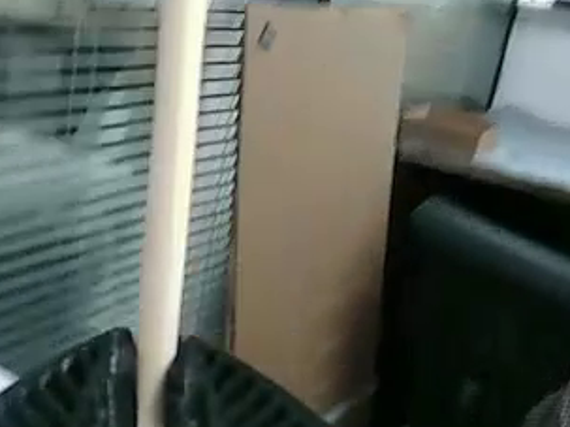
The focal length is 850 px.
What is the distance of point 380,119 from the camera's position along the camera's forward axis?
4.686 ft

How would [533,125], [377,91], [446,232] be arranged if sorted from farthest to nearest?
[533,125] > [377,91] > [446,232]

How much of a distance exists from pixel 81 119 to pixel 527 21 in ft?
4.50

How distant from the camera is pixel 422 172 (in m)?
1.69

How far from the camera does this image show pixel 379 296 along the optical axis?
164.6 centimetres

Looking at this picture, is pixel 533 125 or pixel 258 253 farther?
pixel 533 125

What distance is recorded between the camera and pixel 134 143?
3.314ft

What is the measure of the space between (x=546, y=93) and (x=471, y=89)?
21.3 cm

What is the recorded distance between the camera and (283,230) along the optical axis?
126.4cm

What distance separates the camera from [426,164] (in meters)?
1.65

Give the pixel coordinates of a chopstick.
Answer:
(187, 46)

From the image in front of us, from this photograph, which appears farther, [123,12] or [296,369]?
[296,369]

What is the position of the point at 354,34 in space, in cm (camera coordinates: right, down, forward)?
(10.2, -26.5, 127.8)

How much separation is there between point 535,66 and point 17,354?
148.0 cm

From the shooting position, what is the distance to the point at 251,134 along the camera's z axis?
112.8 centimetres

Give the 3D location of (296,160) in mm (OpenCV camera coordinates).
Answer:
(16, -77, 1242)

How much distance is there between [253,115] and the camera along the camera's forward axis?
1.12m

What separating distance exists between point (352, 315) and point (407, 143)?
0.34 metres
